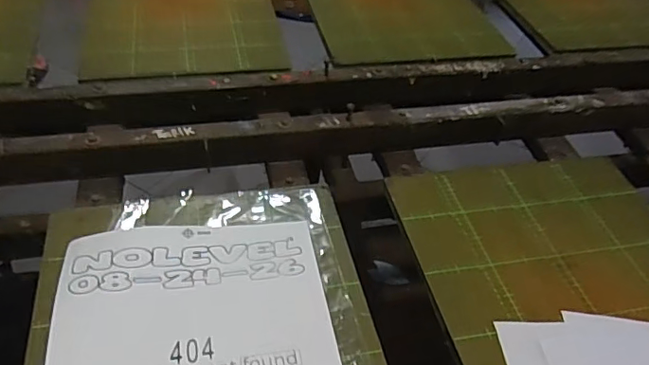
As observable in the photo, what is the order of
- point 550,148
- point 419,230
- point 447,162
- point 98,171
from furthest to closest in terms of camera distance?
point 447,162 > point 550,148 > point 98,171 > point 419,230

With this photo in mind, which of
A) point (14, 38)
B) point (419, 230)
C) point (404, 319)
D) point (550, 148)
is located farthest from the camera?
point (404, 319)

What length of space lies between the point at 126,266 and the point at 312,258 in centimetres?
23.6

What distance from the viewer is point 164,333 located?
23.75 inches

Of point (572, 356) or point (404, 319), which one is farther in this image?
point (404, 319)

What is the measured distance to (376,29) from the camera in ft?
3.89

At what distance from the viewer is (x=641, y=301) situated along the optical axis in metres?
0.69

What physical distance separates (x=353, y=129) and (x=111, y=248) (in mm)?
407

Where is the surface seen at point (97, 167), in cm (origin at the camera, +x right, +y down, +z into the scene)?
(-35.7, -2.2, 83.8)

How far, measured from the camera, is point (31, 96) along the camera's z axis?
889 mm

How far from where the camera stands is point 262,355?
591 mm

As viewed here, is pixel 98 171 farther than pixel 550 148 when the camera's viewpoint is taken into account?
No

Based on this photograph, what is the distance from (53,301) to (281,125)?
16.11 inches

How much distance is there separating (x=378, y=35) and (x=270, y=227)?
591 mm

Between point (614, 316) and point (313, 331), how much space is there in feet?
1.27

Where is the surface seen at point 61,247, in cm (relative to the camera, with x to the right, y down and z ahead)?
(-33.8, 8.5, 67.5)

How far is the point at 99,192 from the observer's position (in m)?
0.78

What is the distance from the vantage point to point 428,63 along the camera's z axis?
3.351 ft

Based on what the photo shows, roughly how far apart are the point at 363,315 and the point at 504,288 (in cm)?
19.6

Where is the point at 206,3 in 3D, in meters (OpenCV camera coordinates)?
(-0.262, -0.391, 1.215)

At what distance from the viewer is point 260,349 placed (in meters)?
0.60

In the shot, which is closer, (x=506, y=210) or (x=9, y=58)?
(x=506, y=210)

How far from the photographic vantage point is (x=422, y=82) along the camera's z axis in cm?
98.5
